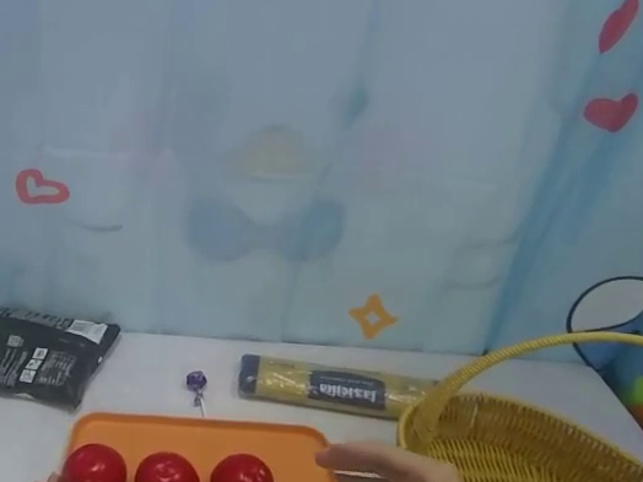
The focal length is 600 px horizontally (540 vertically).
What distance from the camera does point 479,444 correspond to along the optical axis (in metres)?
0.78

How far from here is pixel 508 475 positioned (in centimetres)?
75.8

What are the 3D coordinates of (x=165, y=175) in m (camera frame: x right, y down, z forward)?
(-0.195, -0.091, 0.731)

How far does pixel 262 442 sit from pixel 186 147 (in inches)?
15.59

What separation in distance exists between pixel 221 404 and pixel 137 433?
130 millimetres

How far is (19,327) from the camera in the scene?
75.5 centimetres

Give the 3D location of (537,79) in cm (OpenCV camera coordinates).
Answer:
(22.0, -19.0, 70.5)

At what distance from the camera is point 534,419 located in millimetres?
766

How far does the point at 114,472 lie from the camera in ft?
1.99

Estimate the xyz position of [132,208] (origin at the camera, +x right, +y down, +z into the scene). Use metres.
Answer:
(-0.245, -0.048, 0.753)

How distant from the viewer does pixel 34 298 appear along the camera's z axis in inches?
31.18

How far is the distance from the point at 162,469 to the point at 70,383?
198mm

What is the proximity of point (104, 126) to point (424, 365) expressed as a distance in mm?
572

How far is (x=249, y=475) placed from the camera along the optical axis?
62.1cm

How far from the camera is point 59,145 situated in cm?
68.4

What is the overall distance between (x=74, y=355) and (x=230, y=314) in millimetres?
235

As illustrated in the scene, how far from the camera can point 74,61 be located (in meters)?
0.63
